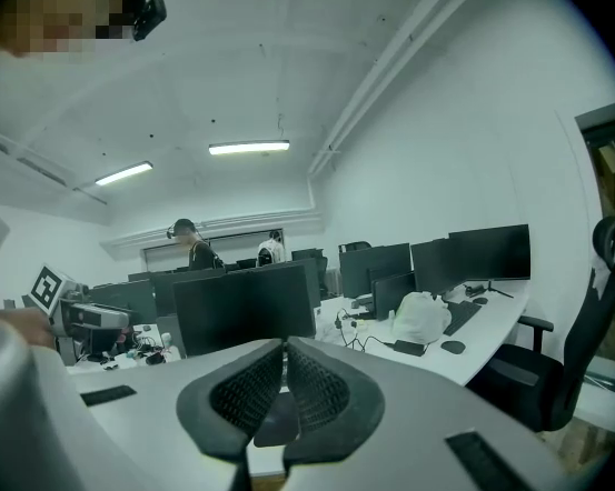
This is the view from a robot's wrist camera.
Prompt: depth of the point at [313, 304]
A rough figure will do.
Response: 1.0 m

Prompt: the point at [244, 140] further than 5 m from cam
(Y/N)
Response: N

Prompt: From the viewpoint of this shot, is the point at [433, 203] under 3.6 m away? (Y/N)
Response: Y

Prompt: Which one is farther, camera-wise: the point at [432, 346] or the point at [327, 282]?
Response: the point at [327, 282]

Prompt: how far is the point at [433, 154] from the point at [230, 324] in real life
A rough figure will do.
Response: 2.1 m

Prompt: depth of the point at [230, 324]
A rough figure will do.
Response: 0.6 m

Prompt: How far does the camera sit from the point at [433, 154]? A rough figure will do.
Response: 1.4 m

